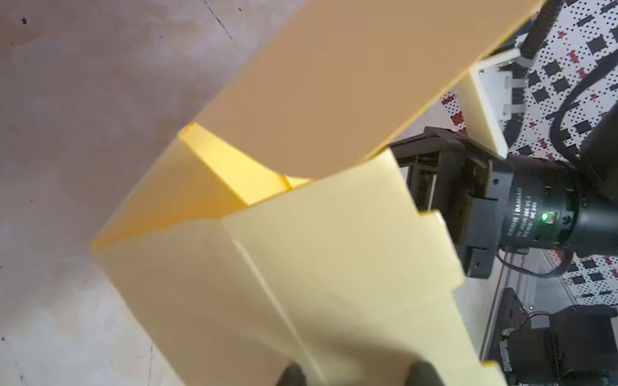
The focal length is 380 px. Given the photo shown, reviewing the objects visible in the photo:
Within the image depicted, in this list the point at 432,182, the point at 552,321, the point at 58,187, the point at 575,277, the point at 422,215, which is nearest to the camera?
the point at 422,215

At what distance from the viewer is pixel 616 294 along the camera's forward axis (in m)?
0.692

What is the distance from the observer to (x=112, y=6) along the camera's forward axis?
31.5 cm

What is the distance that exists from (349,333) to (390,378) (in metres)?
0.016

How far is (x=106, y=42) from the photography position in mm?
304

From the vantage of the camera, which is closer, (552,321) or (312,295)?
(312,295)

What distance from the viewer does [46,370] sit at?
23.2 cm

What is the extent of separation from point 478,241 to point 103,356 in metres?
0.226

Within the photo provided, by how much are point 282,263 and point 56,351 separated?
0.209m

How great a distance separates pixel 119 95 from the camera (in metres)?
0.298

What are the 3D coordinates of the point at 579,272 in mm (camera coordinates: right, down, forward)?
(544, 150, 715)

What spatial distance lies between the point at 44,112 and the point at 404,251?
0.268 meters

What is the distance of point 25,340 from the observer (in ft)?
0.756

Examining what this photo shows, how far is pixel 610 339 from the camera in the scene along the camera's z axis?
0.392 metres

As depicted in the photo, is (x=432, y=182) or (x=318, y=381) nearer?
(x=318, y=381)

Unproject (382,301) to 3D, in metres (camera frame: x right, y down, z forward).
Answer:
(0.018, 0.023, 0.088)

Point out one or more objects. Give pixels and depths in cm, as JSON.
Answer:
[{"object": "paper box", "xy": [305, 281], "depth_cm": 8.9}]

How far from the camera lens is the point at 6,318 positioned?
0.750 ft
